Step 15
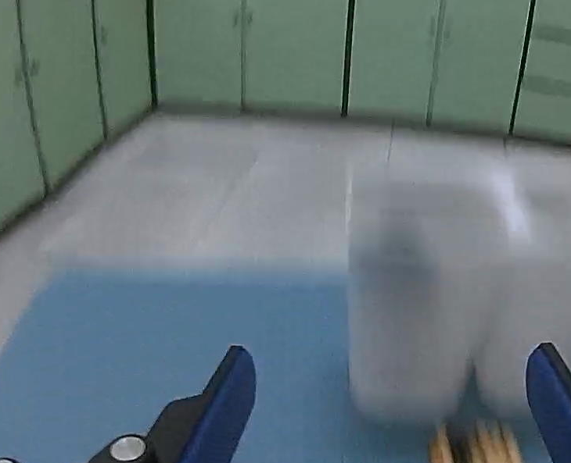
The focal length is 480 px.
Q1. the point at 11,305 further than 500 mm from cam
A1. yep

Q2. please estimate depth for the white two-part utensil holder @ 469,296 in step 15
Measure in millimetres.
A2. 196 mm

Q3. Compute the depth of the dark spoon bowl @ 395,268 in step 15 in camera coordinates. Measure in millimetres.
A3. 186 mm

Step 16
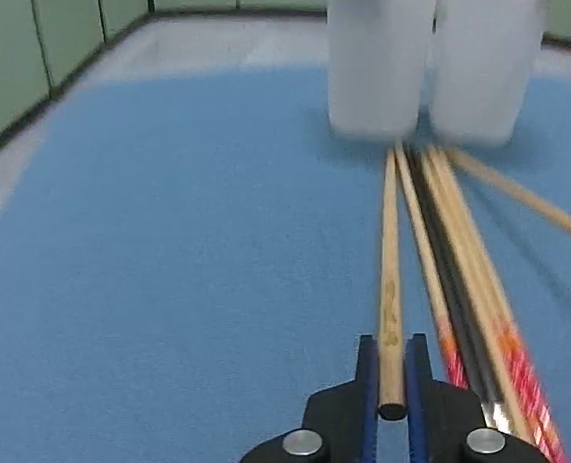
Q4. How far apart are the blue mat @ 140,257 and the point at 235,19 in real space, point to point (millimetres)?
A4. 2077 mm

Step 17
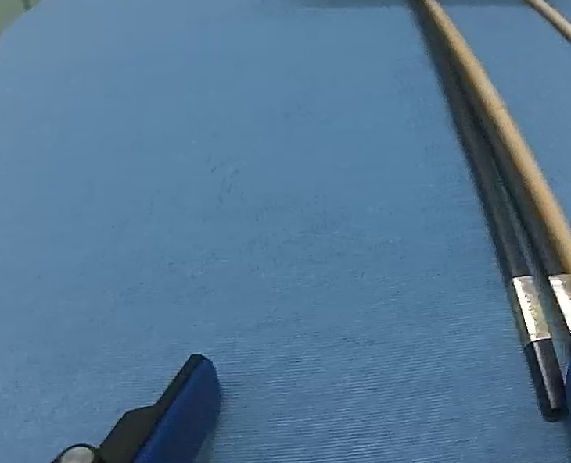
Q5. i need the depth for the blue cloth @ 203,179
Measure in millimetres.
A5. 171 mm

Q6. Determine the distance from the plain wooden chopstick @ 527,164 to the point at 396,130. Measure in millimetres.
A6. 50 mm

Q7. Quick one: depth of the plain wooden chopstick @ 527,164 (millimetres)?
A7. 146 mm

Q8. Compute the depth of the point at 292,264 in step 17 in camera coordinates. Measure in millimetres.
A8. 143 mm

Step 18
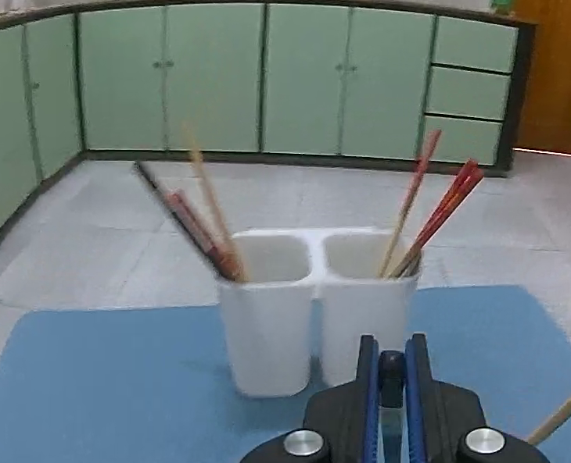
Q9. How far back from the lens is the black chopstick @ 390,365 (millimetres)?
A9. 114 mm

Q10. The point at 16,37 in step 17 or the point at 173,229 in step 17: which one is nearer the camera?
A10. the point at 173,229 in step 17

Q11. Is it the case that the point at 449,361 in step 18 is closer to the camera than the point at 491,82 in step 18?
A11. yep

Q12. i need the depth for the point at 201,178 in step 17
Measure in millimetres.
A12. 171 mm

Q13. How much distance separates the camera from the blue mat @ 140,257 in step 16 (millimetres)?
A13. 262 mm

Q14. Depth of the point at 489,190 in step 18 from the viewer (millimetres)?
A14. 1996 mm

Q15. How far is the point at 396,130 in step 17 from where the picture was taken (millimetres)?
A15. 172 mm

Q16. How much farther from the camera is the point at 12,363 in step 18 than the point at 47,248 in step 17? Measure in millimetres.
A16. 242 mm

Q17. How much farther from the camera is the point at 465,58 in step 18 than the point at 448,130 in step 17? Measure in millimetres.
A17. 1694 mm

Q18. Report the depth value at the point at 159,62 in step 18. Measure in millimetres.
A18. 2036 mm

